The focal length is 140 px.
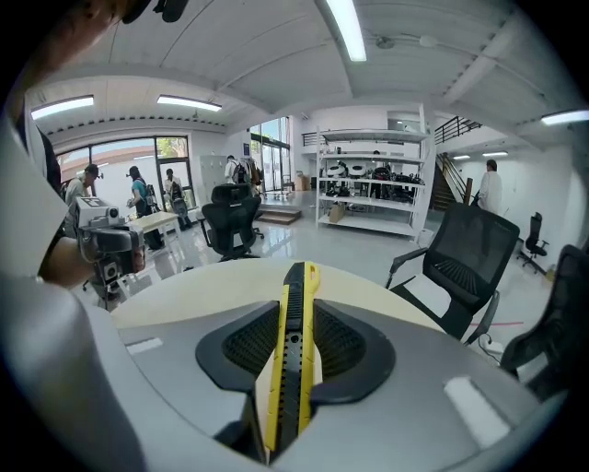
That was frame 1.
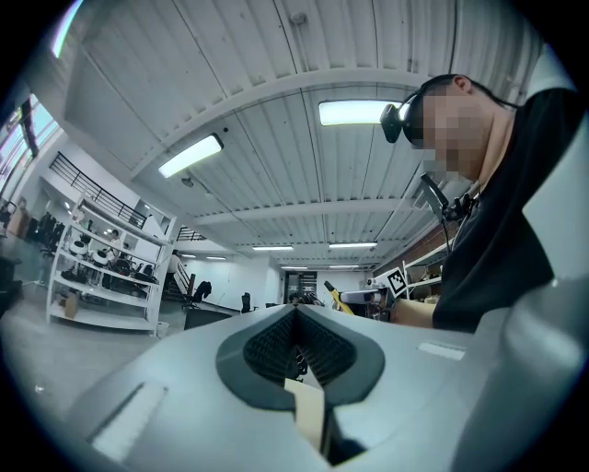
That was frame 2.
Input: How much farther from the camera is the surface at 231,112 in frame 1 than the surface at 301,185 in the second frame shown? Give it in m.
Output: 0.55 m
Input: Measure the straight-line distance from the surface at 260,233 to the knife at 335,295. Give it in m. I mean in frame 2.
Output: 3.78 m
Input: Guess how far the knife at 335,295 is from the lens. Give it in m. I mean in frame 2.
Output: 0.34 m
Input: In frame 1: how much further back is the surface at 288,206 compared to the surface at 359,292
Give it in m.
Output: 3.54 m
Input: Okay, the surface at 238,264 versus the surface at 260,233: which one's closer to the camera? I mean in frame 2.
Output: the surface at 260,233
